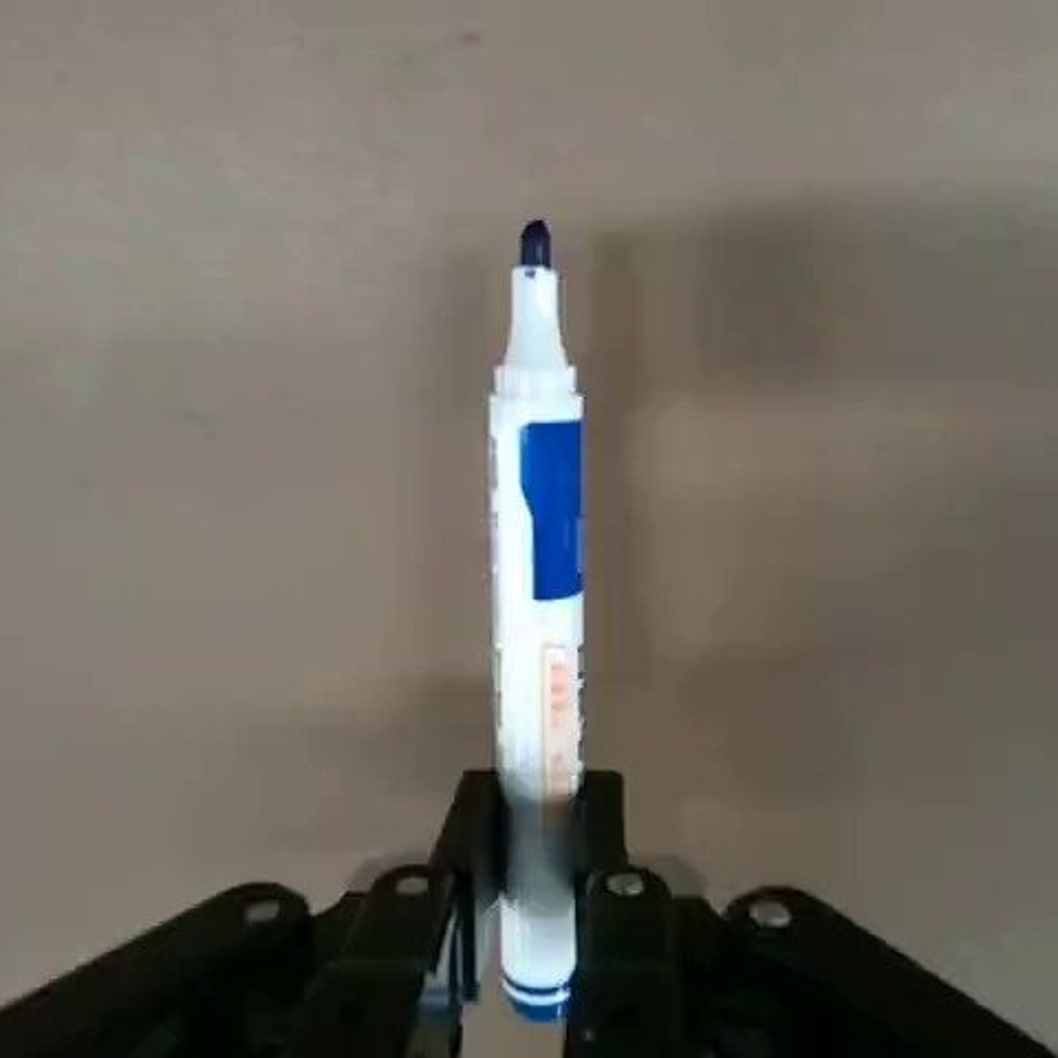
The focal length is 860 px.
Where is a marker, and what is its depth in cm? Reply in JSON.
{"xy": [534, 406], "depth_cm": 12.0}
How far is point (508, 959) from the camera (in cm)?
14.4
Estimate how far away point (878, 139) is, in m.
0.147
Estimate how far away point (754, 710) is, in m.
0.180
